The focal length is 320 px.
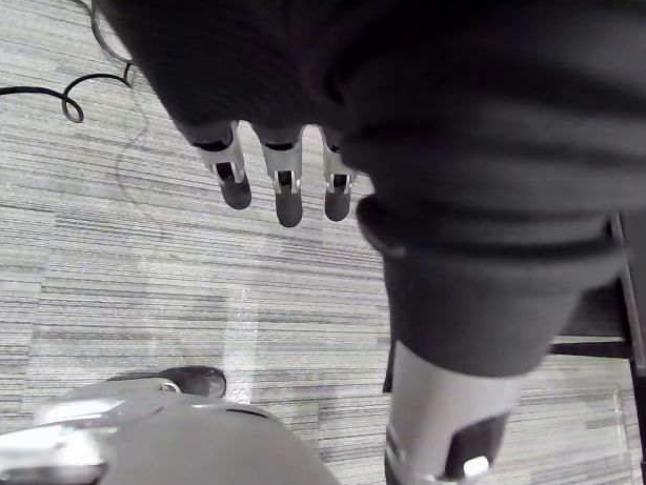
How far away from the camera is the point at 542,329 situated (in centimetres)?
6.6

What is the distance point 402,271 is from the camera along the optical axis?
2.67 inches

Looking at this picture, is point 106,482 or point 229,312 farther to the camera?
point 229,312

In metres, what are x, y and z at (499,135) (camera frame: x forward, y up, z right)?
(0.050, 0.016, 0.027)

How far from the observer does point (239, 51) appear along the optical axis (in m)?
0.070

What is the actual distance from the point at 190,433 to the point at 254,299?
0.451 meters

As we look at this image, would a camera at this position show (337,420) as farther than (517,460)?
No

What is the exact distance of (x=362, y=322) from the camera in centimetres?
66.0

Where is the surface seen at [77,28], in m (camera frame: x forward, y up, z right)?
(0.612, 0.396, -0.456)

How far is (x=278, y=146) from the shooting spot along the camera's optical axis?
0.141m

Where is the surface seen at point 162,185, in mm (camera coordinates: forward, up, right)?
(598, 103, -295)

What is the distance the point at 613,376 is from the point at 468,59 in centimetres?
134.5

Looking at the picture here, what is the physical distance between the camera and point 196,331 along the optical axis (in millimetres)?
557

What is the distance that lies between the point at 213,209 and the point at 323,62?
1.941 feet

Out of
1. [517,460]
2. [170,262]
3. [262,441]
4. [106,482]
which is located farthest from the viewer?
[517,460]

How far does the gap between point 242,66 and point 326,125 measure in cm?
2.3

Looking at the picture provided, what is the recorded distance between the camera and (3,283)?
494mm

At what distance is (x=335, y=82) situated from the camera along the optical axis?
64 millimetres

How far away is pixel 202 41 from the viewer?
0.071 meters

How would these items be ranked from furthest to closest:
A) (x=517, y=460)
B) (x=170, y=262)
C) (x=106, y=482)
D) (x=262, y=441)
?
1. (x=517, y=460)
2. (x=170, y=262)
3. (x=262, y=441)
4. (x=106, y=482)

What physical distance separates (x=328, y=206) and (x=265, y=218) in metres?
0.471

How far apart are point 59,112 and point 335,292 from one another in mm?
593
